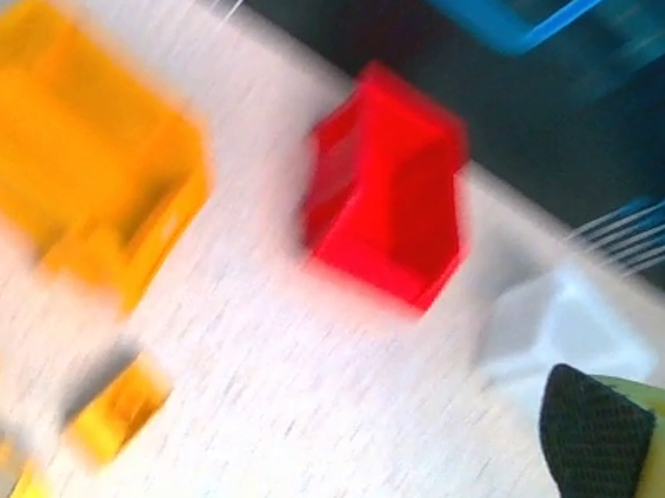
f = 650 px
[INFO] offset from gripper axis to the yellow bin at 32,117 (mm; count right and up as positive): [-156, -101]
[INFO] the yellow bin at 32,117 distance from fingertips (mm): 394
